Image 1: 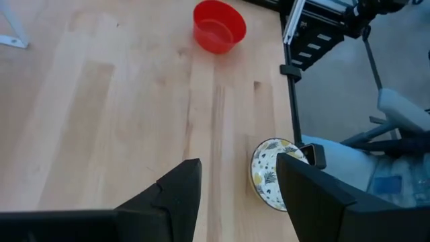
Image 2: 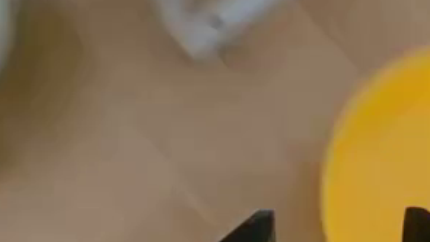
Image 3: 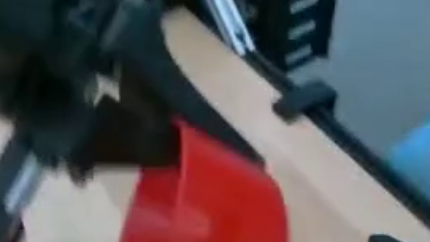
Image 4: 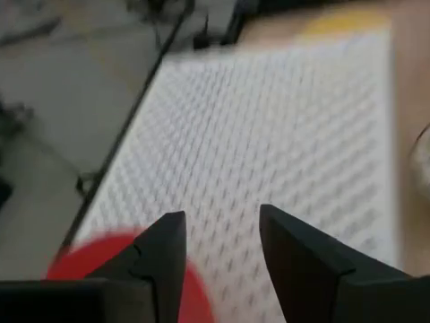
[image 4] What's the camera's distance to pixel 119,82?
2.222 meters
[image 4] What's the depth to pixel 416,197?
0.287 meters
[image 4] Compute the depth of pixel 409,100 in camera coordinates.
0.350 meters
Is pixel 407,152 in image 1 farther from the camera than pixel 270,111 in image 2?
yes
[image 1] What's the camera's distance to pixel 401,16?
2.640 meters
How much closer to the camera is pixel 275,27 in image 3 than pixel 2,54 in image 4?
2.827 meters
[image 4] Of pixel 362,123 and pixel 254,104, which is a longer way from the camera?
pixel 254,104
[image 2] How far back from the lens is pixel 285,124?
0.210 meters
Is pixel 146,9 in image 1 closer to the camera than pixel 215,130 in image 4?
no
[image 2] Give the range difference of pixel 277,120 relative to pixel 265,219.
0.109 meters
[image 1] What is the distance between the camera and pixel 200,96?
0.422 meters
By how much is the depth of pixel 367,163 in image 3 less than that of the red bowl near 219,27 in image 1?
0.084 meters
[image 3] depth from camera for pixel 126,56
0.193 meters
